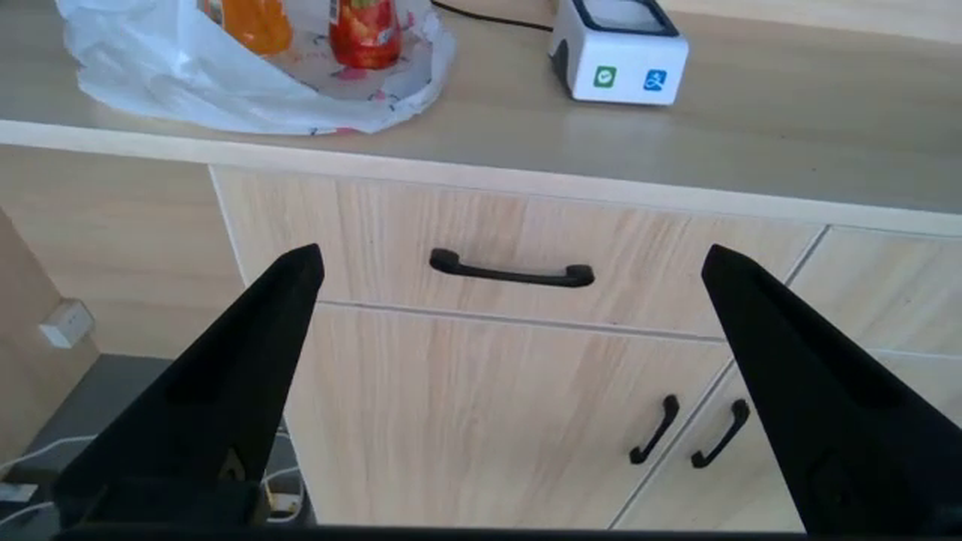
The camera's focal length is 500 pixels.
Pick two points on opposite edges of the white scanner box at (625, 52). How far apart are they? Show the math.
True size ≈ 12.2 cm
Edge pixels: (550, 52), (687, 52)
Size in pixels = 687 − 550 = 137 px
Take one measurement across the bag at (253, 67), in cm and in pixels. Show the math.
True size ≈ 23.4 cm
Edge pixels: (81, 67), (448, 67)
Size in pixels = 448 − 81 = 367 px
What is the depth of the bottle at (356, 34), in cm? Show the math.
True size ≈ 6.1 cm
Edge pixels: (329, 34), (400, 34)
Size in pixels = 400 − 329 = 71 px
Depth = focal length × true size ÷ size in pixels = 500 × 6.1 ÷ 71 = 43.0 cm
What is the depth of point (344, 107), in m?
0.324
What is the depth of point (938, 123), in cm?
49.0
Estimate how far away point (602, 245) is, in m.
0.379
